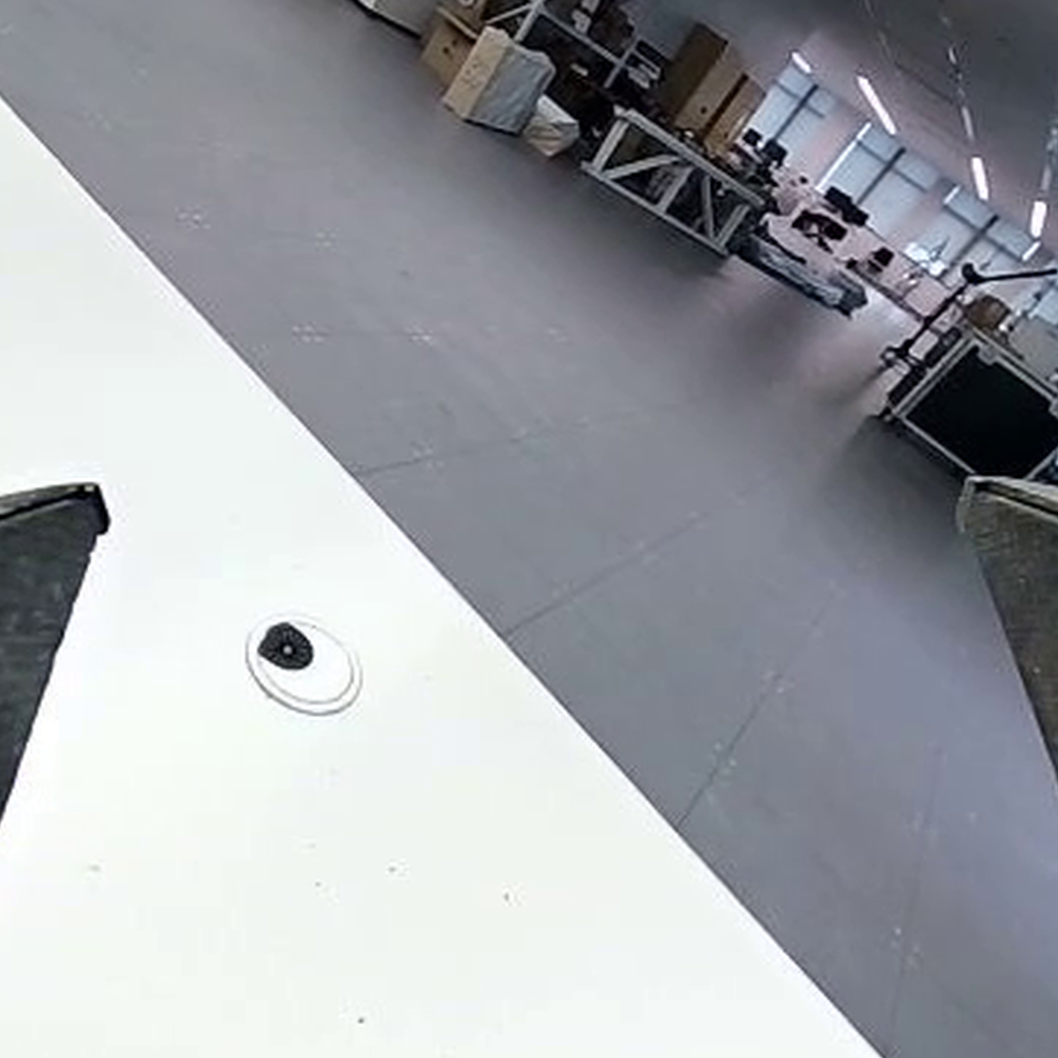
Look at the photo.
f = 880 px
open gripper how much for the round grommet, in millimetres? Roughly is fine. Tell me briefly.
Probably around 61 millimeters.

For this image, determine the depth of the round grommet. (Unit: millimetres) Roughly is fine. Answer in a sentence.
The round grommet sits about 441 millimeters away.

